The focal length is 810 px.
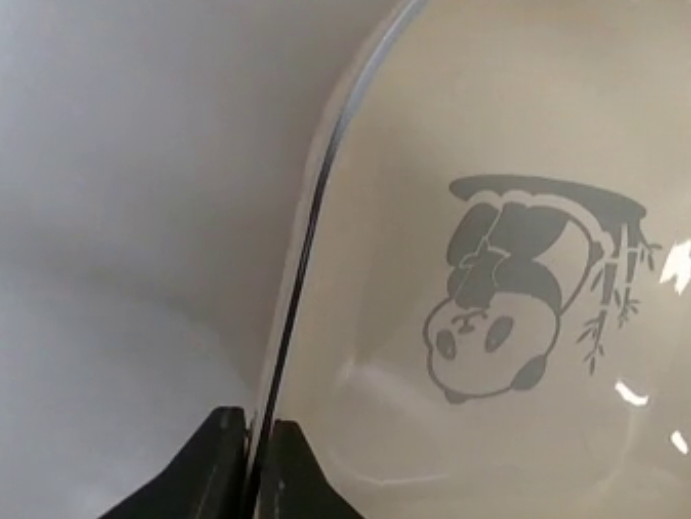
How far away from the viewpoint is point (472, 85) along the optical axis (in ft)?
0.510

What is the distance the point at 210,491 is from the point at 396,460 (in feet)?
0.268

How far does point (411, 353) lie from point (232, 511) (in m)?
0.070

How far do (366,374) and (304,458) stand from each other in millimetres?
53

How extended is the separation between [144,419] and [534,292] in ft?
0.279

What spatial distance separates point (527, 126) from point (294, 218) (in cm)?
4.8

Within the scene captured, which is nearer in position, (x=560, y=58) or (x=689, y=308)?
(x=560, y=58)

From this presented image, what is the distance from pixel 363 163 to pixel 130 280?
0.049 meters

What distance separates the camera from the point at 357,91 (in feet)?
0.486

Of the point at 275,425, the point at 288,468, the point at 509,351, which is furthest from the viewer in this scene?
the point at 509,351

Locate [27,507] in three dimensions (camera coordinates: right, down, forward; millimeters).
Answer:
(-66, 51, 158)

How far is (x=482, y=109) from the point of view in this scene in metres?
0.157

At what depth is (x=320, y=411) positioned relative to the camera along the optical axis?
0.547 feet

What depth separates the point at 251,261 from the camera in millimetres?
156

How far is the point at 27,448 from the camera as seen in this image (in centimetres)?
15.3

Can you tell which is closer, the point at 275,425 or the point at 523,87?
the point at 275,425

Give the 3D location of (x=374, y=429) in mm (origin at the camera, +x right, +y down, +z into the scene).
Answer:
(6, 37, 171)

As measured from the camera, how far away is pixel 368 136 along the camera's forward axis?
153 mm

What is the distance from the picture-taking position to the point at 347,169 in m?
0.153

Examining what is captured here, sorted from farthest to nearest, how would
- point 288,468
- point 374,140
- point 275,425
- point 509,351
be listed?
point 509,351, point 374,140, point 275,425, point 288,468

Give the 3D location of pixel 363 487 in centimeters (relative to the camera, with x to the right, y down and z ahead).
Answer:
(0.4, 5.0, 17.4)

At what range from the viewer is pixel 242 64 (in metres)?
0.144

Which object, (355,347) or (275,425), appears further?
(355,347)
